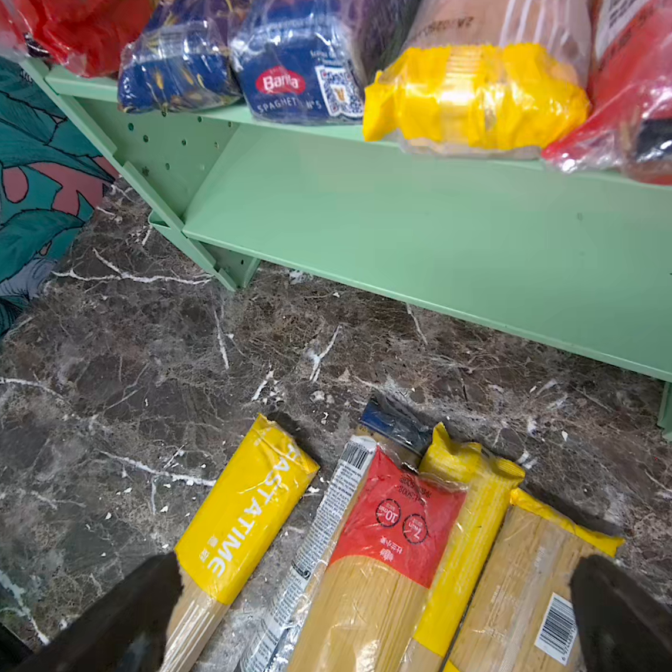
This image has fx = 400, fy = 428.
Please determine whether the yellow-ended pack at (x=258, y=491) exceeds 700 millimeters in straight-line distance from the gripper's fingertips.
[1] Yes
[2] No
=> 2
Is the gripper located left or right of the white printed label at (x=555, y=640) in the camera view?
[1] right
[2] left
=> 2
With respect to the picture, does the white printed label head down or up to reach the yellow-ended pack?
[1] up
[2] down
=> 1
